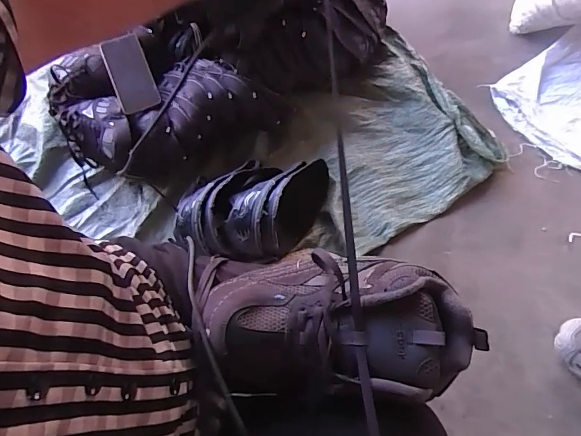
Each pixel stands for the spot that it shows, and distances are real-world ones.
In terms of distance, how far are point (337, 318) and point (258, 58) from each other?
68.4 centimetres

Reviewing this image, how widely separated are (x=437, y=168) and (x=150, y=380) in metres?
0.755

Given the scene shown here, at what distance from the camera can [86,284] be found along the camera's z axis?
0.840 feet

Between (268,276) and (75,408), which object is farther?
(268,276)

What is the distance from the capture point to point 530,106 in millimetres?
946

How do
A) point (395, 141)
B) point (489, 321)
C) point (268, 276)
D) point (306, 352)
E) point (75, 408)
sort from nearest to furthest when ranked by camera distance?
point (75, 408), point (306, 352), point (268, 276), point (489, 321), point (395, 141)

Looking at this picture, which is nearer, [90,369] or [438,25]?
[90,369]

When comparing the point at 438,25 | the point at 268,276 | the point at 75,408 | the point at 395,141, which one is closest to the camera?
the point at 75,408

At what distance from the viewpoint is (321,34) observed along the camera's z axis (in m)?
0.866

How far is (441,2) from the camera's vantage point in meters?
1.126

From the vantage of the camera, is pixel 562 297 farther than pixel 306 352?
Yes

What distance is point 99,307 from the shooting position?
257 millimetres

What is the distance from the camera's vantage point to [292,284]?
1.269 feet

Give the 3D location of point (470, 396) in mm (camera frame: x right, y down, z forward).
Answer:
(324, 321, 722)

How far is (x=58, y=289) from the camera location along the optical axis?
24.1 centimetres

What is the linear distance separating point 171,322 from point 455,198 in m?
0.680

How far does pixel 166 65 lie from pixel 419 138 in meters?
0.573

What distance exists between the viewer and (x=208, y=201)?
742mm

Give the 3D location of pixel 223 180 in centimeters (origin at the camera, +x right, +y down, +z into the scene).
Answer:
(-12.6, -7.2, 75.9)

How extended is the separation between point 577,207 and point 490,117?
0.902ft

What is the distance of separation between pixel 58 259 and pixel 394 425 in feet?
0.915

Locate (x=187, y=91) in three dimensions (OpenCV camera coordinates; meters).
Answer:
(-0.201, -0.247, 0.782)

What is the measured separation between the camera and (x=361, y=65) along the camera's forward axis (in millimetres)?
927
